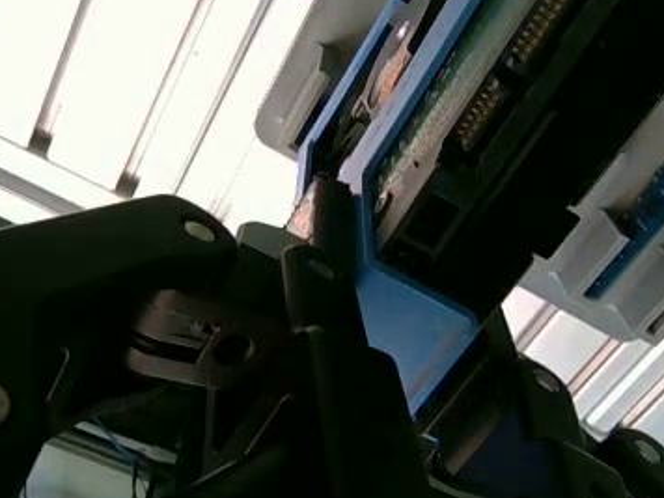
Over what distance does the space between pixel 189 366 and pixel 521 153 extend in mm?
64

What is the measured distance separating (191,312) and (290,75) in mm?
210

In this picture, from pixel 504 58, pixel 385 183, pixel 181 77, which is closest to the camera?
pixel 504 58

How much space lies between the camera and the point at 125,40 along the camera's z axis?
30.1 cm

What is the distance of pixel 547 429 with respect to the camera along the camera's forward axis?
10.8 cm

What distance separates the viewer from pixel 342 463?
76 millimetres

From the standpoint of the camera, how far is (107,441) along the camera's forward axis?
1.277 metres

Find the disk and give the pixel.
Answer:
(526, 38)

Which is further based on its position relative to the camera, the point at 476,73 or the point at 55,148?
the point at 55,148

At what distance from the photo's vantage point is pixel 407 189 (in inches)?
5.36

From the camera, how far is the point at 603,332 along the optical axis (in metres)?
0.355

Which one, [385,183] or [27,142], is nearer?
[385,183]

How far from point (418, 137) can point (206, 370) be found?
6.3cm

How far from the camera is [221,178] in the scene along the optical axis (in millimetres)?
326

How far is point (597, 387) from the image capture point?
0.370 metres

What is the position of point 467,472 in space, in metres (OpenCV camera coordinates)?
(0.022, 0.036, 0.117)

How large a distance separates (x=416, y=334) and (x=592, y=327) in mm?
239

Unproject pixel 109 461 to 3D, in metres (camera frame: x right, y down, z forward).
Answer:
(-0.403, 0.385, 1.309)
